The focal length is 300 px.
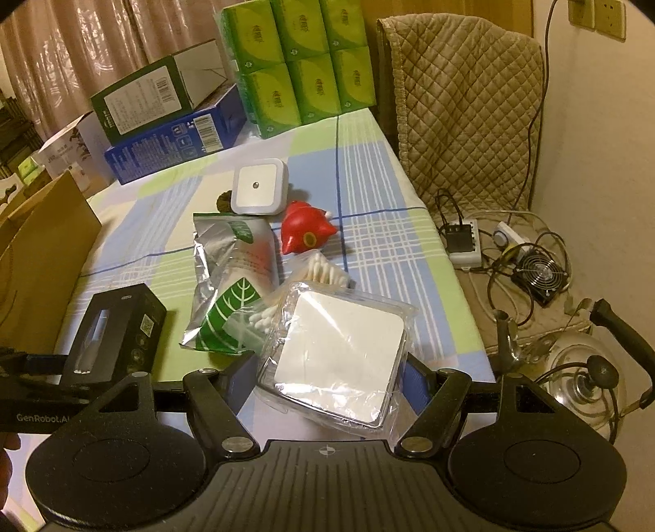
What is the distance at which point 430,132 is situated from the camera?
0.598 metres

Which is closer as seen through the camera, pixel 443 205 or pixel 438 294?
pixel 438 294

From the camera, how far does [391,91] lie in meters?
0.569

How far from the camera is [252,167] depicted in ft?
1.083

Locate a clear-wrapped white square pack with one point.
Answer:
(340, 352)

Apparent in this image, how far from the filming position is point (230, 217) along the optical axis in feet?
1.054

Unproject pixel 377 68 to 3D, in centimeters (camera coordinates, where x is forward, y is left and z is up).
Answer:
(52.5, -10.6, 45.3)

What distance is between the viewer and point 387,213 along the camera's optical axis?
1.043ft

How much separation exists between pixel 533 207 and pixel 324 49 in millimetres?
705

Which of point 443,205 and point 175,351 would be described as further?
point 443,205

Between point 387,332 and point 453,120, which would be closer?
point 387,332

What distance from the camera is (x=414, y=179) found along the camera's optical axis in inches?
26.86

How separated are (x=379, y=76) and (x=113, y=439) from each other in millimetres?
699

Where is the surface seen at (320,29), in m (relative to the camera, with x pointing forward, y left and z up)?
(0.395, 0.012, 0.440)

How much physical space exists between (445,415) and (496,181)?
0.814 meters

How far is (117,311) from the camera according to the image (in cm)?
22.9

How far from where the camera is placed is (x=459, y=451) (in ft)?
0.171

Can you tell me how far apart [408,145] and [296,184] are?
37.2 cm
